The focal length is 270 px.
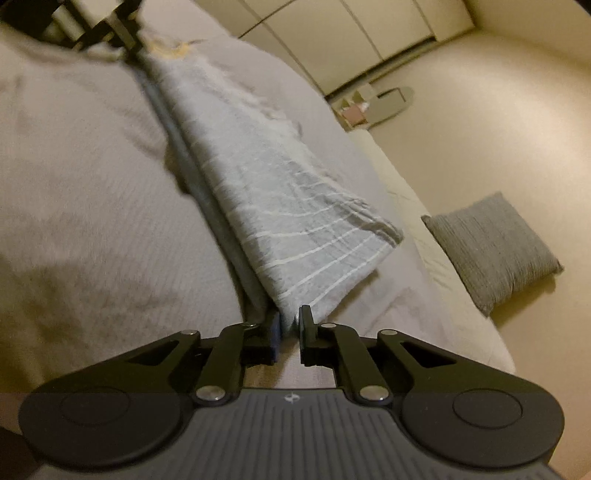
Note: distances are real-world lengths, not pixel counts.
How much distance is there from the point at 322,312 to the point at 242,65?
0.481m

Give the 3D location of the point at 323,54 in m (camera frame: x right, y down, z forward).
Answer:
(0.175, -1.415, 1.591)

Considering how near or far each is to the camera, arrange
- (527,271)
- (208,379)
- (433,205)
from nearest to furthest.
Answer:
1. (208,379)
2. (527,271)
3. (433,205)

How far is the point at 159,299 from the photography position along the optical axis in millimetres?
105

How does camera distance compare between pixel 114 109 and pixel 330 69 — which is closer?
pixel 114 109

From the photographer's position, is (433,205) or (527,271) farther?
(433,205)

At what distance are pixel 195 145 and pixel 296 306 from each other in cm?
11.4

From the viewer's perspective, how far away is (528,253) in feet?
2.028

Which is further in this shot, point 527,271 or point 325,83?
point 325,83

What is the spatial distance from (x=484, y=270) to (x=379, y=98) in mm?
1391

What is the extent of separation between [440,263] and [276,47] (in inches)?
69.75

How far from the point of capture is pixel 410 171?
3.821ft

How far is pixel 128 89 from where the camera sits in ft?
0.477

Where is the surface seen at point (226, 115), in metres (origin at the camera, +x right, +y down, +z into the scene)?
(-0.066, -0.125, 0.223)

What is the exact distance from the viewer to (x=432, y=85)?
1.384 metres

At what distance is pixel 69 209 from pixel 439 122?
5.145ft

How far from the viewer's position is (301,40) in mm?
1510

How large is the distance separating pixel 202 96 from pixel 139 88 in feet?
0.198

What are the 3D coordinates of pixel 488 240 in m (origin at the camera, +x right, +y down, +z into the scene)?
(0.587, -0.037, 0.702)

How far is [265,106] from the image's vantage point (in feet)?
1.153

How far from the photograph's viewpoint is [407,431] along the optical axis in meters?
0.043

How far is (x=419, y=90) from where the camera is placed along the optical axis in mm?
1421

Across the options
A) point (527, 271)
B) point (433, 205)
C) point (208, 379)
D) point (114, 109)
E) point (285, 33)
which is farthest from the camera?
point (285, 33)
